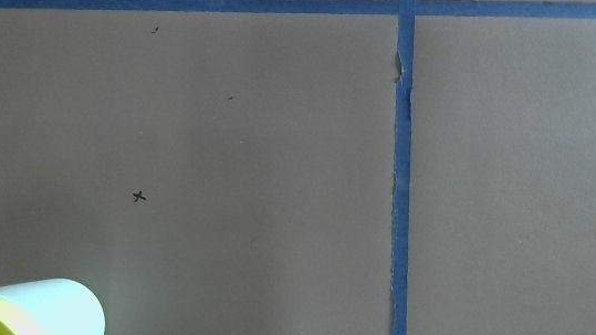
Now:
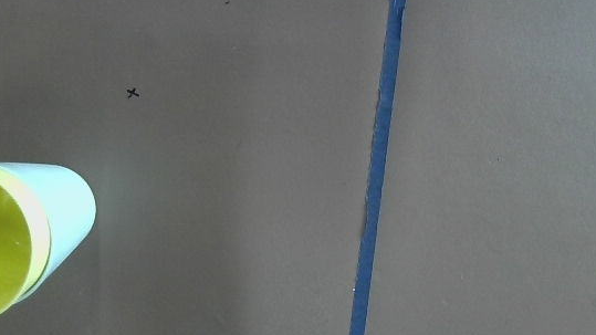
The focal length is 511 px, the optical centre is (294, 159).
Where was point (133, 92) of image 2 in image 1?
[139, 195]
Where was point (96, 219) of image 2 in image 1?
[106, 333]
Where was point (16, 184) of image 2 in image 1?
[14, 313]
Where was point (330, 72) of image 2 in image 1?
[341, 159]
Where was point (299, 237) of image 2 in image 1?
out of view
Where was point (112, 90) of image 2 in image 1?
[118, 194]
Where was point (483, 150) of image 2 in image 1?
[511, 229]
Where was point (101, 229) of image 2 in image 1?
out of view
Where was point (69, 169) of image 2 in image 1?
[75, 282]
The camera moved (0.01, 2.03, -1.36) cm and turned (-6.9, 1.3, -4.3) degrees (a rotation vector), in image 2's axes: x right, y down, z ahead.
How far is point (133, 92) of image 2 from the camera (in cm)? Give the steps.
Match in image 1: (139, 195)
Lens distortion: small
Corrected for the turn = (139, 195) rotated by (6.9, -1.3, 4.3) degrees = (126, 121)
Shift in y = 121 − 92 = 29 px
Pixels from centre = 121 − 159 = -38 px
Depth = (focal length × move down − pixels from centre × move ahead) ÷ shift = (511 × 2.03 − (-38) × (-1.36)) ÷ 29 = (1037.33 − 51.68) ÷ 29 = 985.65 ÷ 29 = 34.0 cm
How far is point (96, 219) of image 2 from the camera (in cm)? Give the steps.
Match in image 1: (106, 333)
Lens distortion: small
Corrected for the turn = (106, 333) rotated by (6.9, -1.3, 4.3) degrees = (89, 254)
Shift in y = 254 − 219 = 35 px
Pixels from centre = 254 − 159 = 95 px
Depth = (focal length × move down − pixels from centre × move ahead) ÷ shift = (511 × 2.03 − 95 × (-1.36)) ÷ 35 = (1037.33 − (-129.2)) ÷ 35 = 1166.53 ÷ 35 = 33.3 cm
